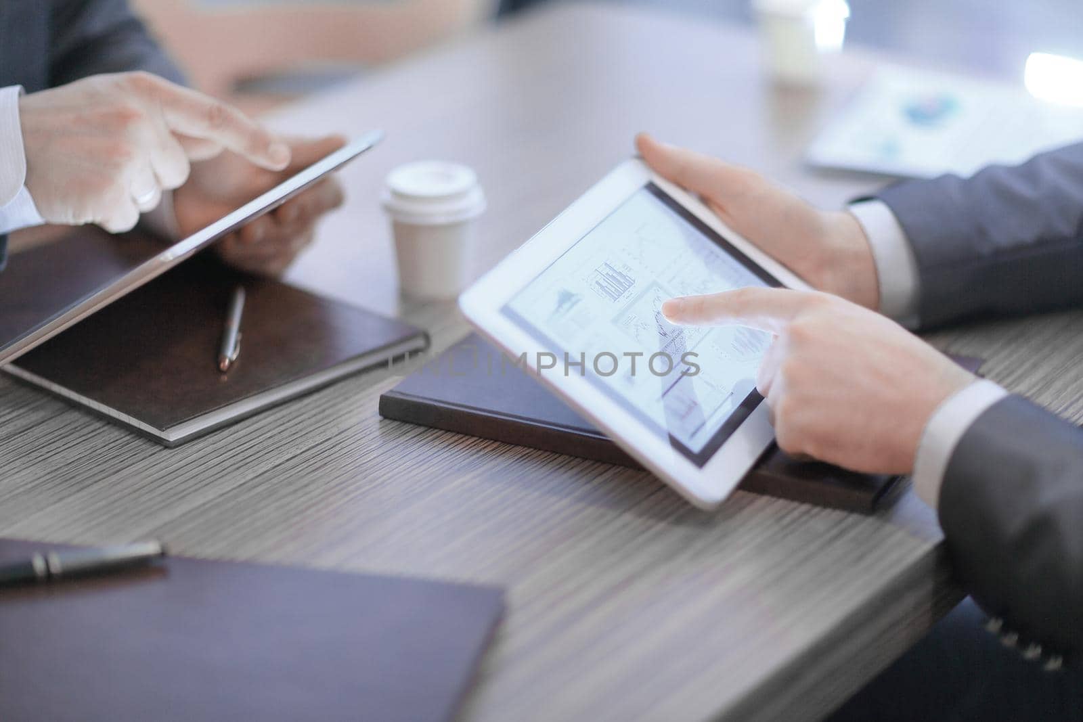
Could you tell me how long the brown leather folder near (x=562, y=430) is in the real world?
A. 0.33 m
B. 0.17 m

A. 0.33 m

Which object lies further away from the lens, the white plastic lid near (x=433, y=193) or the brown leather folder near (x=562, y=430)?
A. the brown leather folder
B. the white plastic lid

B. the white plastic lid

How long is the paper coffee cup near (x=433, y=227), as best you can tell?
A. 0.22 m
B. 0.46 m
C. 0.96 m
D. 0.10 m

D. 0.10 m

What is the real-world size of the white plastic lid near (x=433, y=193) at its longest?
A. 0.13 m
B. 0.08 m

B. 0.08 m

